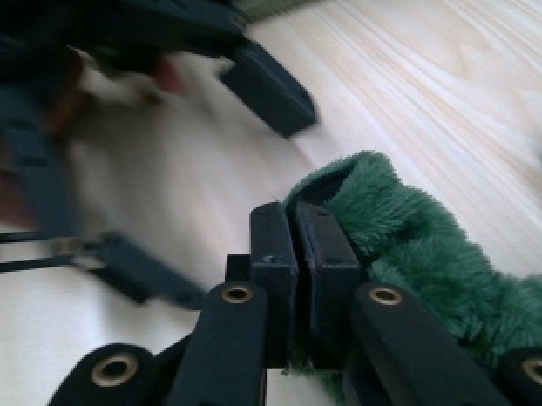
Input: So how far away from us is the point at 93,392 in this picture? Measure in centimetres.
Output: 4.9 centimetres
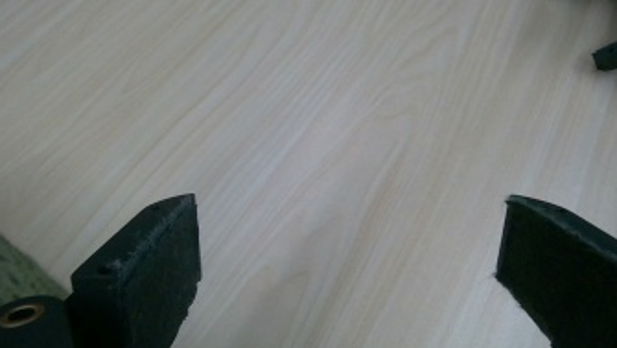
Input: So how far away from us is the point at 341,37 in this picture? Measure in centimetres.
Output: 32.9 centimetres
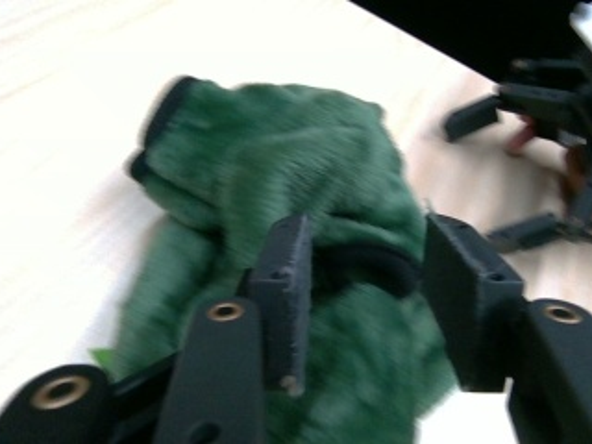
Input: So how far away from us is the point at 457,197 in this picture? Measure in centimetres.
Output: 26.5 centimetres
